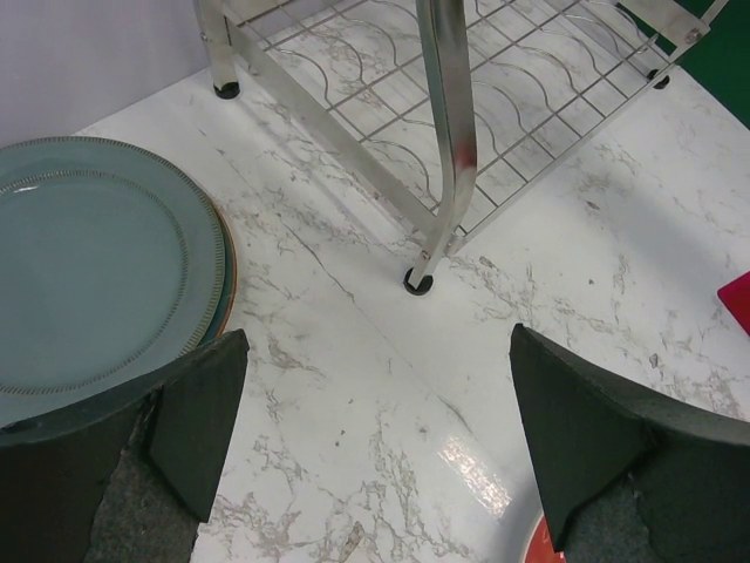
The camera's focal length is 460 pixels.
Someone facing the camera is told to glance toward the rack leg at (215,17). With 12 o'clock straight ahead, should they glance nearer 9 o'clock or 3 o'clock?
3 o'clock

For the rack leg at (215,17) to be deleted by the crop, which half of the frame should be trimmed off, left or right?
left

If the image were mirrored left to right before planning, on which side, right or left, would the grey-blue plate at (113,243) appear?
right

